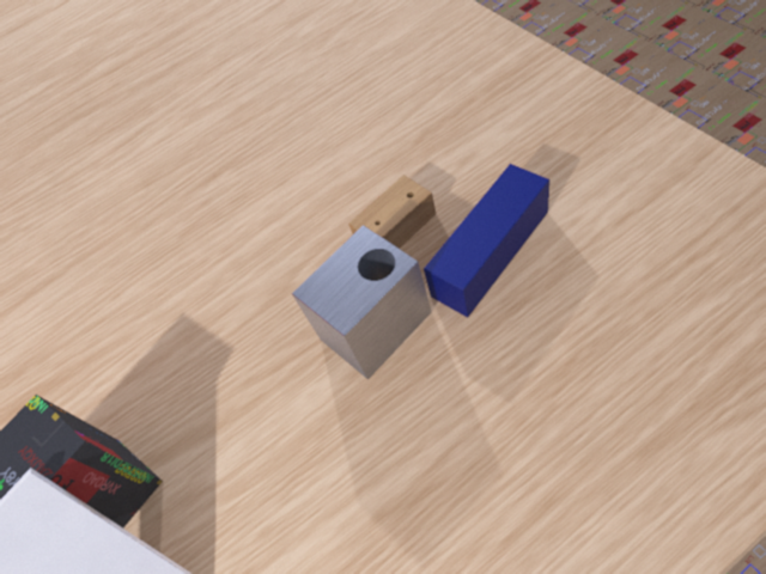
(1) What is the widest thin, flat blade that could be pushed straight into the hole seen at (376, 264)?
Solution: Approximately 0.03 m.
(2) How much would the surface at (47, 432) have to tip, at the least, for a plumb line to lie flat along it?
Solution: Approximately 90 deg.
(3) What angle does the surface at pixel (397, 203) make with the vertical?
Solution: Approximately 90 deg.
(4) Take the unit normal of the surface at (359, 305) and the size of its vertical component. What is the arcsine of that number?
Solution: Approximately 90 deg.
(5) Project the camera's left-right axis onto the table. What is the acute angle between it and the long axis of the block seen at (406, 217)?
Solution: Approximately 44 deg.
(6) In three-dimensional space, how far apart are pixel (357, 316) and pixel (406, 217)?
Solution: Approximately 0.12 m.
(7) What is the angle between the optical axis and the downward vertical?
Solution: Approximately 34 deg.
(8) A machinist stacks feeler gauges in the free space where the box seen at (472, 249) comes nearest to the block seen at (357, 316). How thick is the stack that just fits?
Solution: Approximately 0.01 m.
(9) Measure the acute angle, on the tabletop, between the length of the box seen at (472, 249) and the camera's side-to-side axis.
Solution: Approximately 52 deg.
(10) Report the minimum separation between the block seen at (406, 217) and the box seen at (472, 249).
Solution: Approximately 0.04 m.
